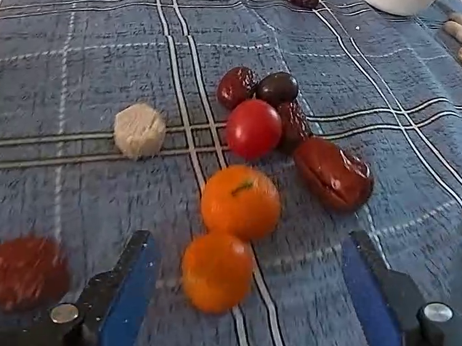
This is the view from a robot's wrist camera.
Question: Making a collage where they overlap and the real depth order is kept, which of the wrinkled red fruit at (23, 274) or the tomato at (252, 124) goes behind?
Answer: The tomato

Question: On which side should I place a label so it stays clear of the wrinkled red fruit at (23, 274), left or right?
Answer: Right

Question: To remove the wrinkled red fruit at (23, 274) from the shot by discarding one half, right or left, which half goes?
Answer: Left

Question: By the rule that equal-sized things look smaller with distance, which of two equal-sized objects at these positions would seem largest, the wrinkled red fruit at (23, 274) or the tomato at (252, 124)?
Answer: The wrinkled red fruit

